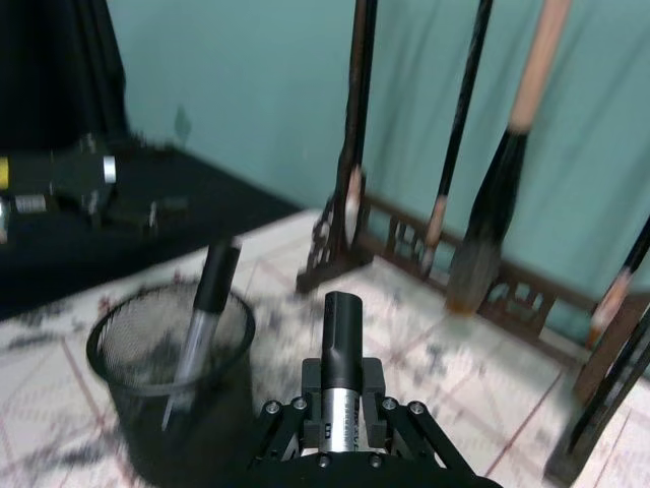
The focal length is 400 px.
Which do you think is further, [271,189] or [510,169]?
[271,189]

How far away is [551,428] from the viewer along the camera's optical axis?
0.26 metres

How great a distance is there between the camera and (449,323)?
1.075ft

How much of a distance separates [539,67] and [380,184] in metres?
0.28

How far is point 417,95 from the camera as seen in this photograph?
0.41 m

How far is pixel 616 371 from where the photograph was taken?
0.768ft

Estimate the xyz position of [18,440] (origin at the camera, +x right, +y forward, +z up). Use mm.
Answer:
(-181, 237, -117)

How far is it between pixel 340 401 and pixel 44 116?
0.92 metres

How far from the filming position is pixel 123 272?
372 millimetres

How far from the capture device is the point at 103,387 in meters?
0.27

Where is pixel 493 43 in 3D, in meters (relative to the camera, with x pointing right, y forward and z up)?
(0.149, 0.345, 0.175)

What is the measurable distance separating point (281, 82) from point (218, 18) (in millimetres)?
153

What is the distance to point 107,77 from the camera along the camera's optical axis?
2.707 ft

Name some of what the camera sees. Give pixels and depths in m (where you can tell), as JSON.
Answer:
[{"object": "mesh pen holder", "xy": [152, 367]}, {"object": "marker", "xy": [342, 352], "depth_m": 0.158}]

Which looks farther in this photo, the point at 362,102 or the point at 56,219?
the point at 56,219

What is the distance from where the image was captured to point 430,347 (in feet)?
1.01

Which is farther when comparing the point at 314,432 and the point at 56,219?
the point at 56,219

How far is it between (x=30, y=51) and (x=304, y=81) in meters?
0.59
